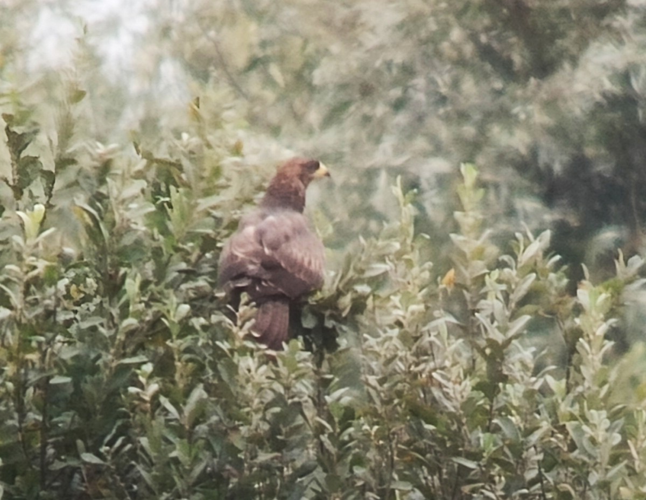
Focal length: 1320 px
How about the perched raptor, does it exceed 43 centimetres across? nope
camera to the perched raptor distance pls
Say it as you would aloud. three hundred sixty centimetres
